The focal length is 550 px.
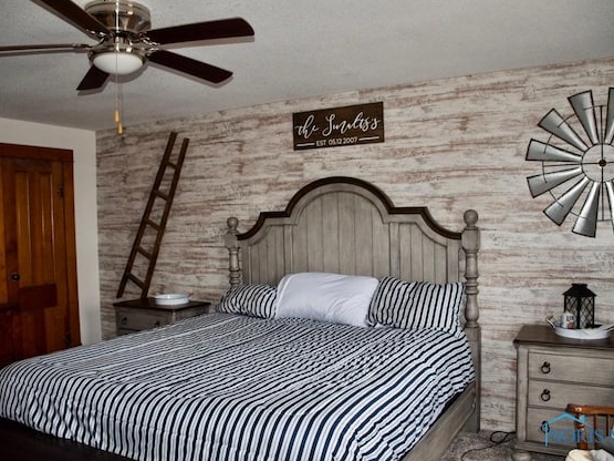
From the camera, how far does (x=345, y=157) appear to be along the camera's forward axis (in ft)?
13.5

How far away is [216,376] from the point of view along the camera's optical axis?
2.45 m

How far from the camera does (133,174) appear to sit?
5226mm

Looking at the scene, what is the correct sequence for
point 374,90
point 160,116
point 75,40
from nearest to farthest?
point 75,40
point 374,90
point 160,116

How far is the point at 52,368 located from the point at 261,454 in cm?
128

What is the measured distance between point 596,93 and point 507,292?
132 centimetres

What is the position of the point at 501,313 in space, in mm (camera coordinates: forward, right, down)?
(3578, 1274, 539)

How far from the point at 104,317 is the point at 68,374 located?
307 centimetres

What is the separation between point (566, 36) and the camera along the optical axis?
2.84m

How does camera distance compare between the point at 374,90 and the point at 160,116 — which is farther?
the point at 160,116

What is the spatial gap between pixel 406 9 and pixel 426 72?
116cm

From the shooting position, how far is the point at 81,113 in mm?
4574

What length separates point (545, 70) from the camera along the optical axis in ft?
11.2

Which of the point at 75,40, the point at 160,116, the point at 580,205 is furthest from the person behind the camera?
the point at 160,116

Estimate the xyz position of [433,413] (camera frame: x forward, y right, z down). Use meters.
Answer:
(2.63, 0.61, 0.88)

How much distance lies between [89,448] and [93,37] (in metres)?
1.69

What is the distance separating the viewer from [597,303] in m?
3.32

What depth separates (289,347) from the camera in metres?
2.97

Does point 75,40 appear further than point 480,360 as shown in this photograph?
No

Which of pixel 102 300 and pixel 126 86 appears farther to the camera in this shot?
pixel 102 300

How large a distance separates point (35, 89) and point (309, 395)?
290 cm

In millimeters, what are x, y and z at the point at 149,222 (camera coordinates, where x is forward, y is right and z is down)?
(5002, -1434, -76)

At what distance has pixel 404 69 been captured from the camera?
344 cm
